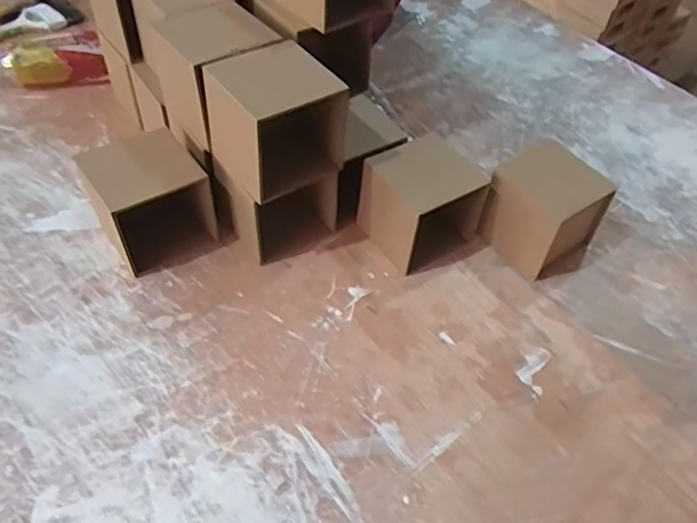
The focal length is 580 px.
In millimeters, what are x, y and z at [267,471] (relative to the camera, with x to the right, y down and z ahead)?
(-77, 200, 554)

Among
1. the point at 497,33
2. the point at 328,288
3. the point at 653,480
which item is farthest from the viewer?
the point at 497,33

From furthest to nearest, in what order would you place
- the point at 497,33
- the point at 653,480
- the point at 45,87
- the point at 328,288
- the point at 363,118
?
the point at 497,33 > the point at 45,87 > the point at 363,118 > the point at 328,288 > the point at 653,480

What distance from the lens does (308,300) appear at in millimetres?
687

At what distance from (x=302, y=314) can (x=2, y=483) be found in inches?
12.82

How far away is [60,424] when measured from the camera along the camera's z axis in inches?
22.53

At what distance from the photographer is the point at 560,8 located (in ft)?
5.494

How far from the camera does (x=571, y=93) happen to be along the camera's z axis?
98.8 cm

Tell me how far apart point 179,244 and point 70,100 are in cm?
41.2

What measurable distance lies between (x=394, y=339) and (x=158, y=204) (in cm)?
30.1

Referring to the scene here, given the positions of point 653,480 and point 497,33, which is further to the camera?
point 497,33

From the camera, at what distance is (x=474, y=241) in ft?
2.516

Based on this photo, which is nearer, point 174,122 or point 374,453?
point 374,453

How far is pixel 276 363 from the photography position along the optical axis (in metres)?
0.628

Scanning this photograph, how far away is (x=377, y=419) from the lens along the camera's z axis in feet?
1.955

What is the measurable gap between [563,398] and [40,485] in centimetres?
52.5

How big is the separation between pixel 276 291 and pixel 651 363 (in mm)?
448

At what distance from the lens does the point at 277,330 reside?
0.654 meters

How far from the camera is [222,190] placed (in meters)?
0.679

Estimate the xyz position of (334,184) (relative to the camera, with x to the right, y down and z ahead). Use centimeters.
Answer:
(-1.7, -9.4, 70.7)

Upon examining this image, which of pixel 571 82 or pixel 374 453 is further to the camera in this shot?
pixel 571 82

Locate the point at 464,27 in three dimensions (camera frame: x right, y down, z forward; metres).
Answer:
(0.232, -0.465, 1.136)

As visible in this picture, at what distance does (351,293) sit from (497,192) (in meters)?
0.220
